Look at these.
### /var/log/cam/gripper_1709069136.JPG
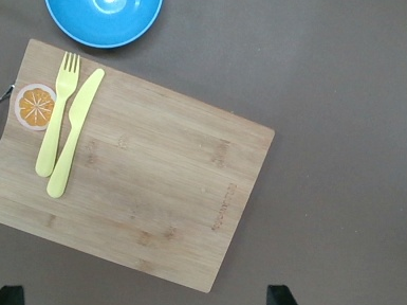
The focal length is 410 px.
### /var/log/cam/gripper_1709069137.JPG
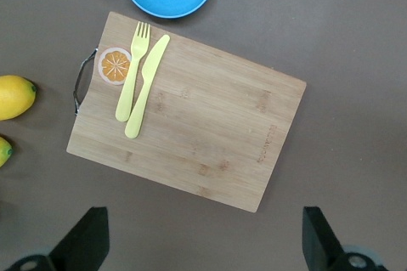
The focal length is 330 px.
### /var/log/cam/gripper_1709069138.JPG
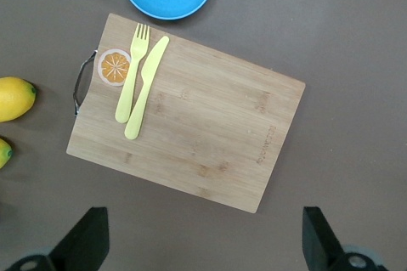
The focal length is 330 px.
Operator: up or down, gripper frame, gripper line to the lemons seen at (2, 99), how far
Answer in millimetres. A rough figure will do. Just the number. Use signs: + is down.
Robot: -21
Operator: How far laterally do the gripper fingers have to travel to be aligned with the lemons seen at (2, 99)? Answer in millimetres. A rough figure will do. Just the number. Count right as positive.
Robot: -318
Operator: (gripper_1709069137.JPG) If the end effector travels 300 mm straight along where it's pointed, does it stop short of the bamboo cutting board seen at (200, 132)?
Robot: Yes.
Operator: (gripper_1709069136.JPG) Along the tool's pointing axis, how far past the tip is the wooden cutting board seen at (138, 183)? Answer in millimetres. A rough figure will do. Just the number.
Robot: 366
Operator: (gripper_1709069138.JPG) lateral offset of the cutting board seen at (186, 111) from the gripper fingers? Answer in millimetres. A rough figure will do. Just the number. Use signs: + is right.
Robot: -56
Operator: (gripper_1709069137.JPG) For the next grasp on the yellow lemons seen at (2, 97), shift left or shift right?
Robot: left
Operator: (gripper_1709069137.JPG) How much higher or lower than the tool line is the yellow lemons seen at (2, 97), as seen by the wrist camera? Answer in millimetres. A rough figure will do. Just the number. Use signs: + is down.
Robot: -23
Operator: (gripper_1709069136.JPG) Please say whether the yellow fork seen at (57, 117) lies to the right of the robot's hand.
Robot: No.
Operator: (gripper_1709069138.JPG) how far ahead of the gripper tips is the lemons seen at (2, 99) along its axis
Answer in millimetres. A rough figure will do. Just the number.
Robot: 316
